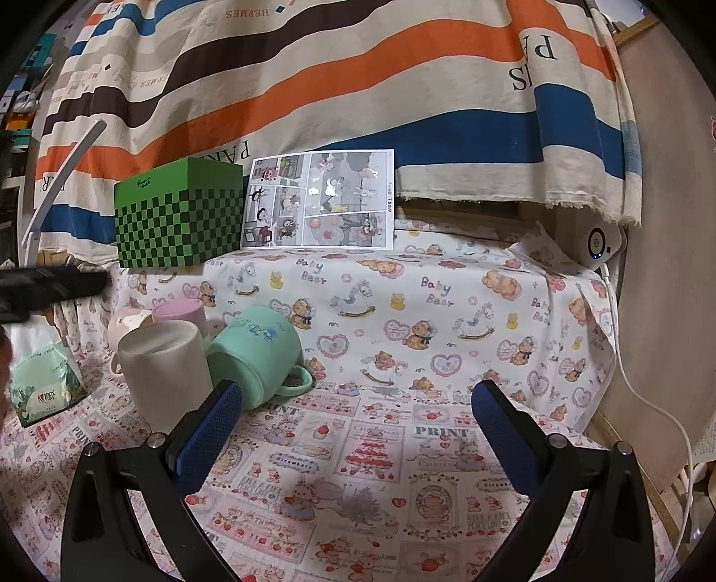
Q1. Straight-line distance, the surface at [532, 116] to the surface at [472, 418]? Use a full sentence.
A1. The straight-line distance between the surface at [532, 116] and the surface at [472, 418] is 347 mm.

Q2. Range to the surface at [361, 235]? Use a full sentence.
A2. The range from the camera to the surface at [361, 235] is 370 mm.

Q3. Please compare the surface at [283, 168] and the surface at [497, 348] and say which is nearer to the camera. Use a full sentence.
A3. Between the surface at [283, 168] and the surface at [497, 348], the one that comes first in depth is the surface at [497, 348].

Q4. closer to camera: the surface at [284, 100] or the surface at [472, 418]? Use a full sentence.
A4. Weighing the surface at [284, 100] against the surface at [472, 418] for camera distance, the nearer is the surface at [472, 418].

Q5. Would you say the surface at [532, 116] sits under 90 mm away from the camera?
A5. Nope.

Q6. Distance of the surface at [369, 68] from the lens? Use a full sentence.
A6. Along the camera's viewing axis, the surface at [369, 68] is 298 mm out.

